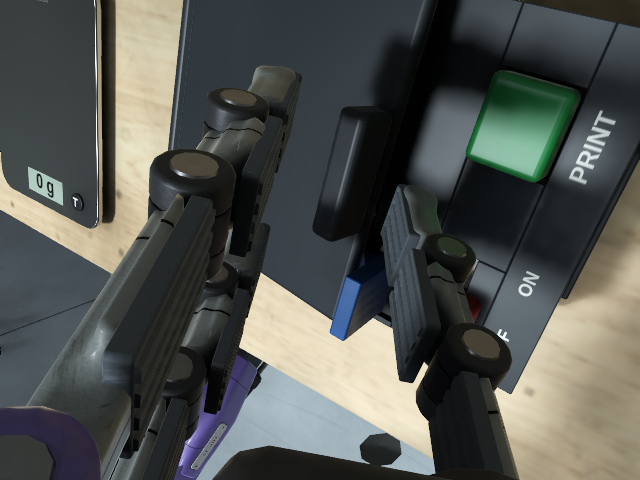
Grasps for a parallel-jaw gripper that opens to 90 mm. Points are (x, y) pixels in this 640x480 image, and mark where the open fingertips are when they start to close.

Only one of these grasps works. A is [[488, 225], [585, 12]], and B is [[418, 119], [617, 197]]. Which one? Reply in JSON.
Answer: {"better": "A", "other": "blocked"}

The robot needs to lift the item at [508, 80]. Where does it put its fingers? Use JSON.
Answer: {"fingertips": [[455, 104], [598, 148]]}

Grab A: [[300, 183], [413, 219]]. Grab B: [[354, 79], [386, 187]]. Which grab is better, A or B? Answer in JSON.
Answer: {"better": "A", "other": "slips"}

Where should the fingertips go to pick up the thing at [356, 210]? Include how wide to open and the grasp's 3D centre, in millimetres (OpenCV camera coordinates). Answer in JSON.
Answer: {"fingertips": [[326, 157], [398, 189]], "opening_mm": 35, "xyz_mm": [15, -25, 194]}

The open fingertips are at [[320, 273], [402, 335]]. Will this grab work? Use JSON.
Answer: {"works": true}

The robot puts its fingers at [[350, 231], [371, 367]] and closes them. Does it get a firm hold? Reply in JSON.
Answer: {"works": false, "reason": "blocked"}

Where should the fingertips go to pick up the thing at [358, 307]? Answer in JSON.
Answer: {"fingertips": [[331, 284], [391, 318]]}

